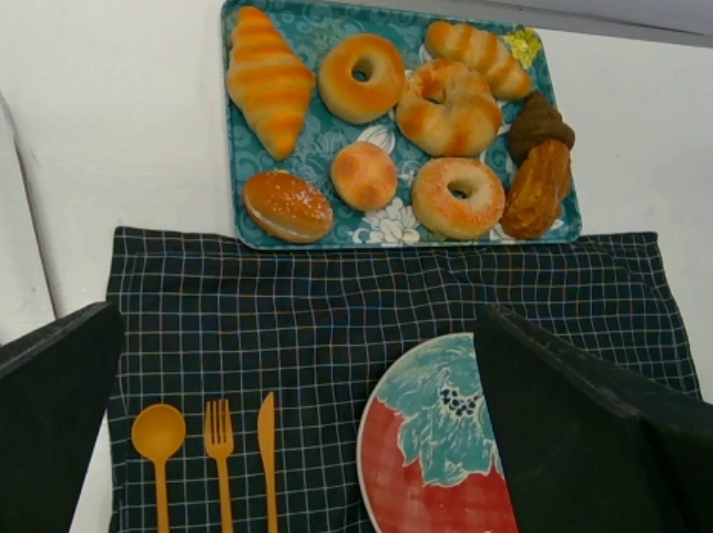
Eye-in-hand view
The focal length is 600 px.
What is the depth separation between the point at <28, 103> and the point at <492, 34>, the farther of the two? Approximately 143 mm
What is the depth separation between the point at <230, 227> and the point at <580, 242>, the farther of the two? Approximately 123 mm
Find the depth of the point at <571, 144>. Approximately 637 mm
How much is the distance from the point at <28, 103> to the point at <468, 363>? Approximately 463 mm
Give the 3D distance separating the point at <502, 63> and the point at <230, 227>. Approximately 346 mm
